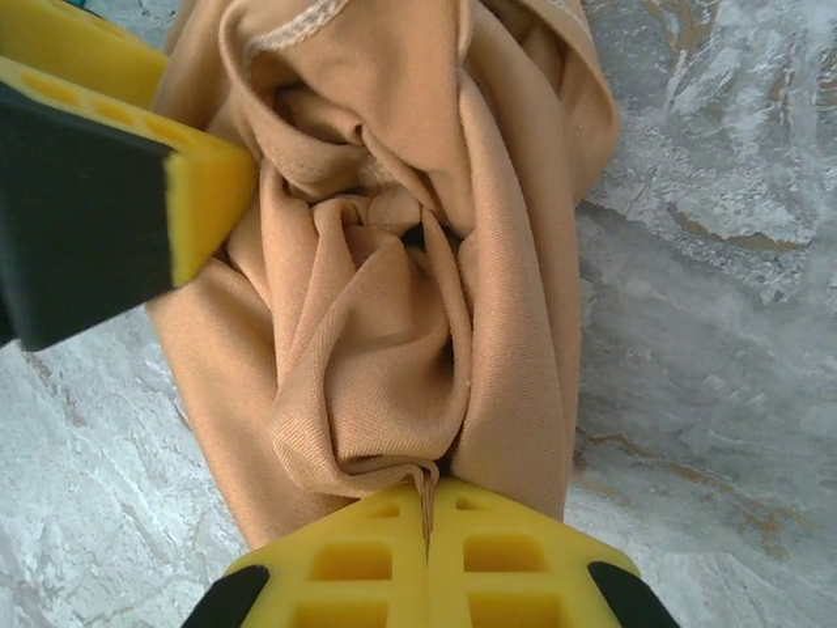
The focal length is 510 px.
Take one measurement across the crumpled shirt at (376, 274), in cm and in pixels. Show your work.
True size ≈ 9.1 cm
Edge pixels: (200, 274), (577, 274)
Size in pixels = 577 - 200 = 377 px
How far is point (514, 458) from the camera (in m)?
0.090
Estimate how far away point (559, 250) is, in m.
0.109
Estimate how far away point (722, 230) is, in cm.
15.7
